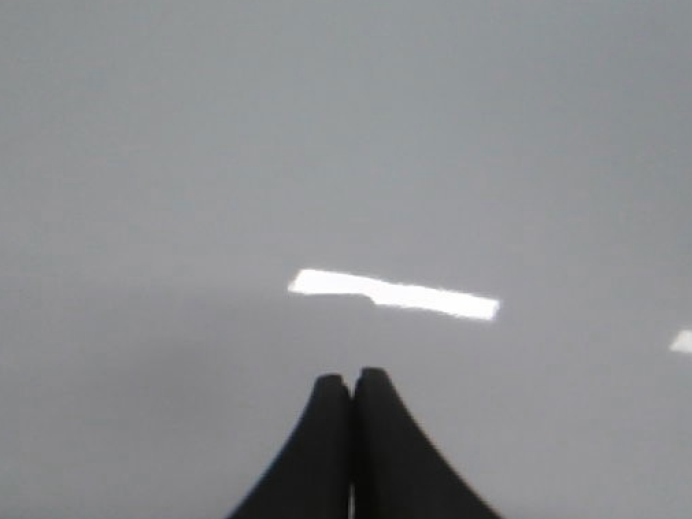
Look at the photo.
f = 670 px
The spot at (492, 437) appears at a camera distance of 0.195 metres.
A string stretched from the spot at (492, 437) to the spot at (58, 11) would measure 0.185 metres.
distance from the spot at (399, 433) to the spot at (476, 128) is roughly 0.130 metres
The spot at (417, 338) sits 0.198 metres from the camera.
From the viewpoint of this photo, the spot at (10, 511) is 0.203 metres away.
